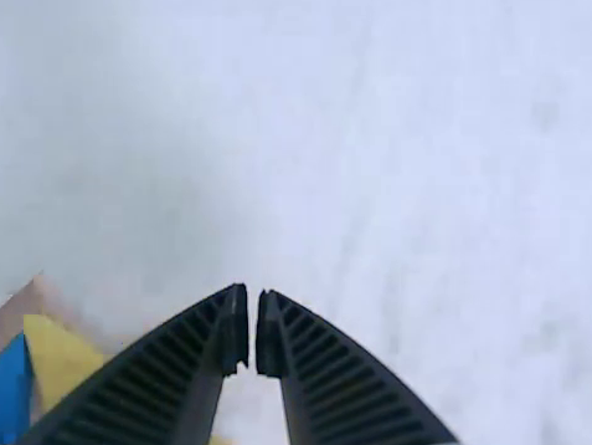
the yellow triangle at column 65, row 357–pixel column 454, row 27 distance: 15.2 centimetres
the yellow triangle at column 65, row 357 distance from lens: 16.3 centimetres
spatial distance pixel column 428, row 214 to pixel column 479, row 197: 1.5 centimetres
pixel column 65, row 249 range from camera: 17.8 centimetres
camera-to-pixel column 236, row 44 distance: 17.6 centimetres
